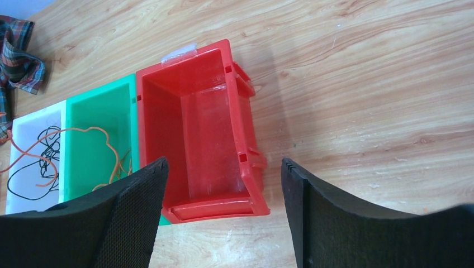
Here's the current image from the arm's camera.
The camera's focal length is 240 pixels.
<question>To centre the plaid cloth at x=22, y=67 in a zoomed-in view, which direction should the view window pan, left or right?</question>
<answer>Left</answer>
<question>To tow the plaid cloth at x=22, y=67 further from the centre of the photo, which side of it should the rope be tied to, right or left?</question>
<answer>Left</answer>
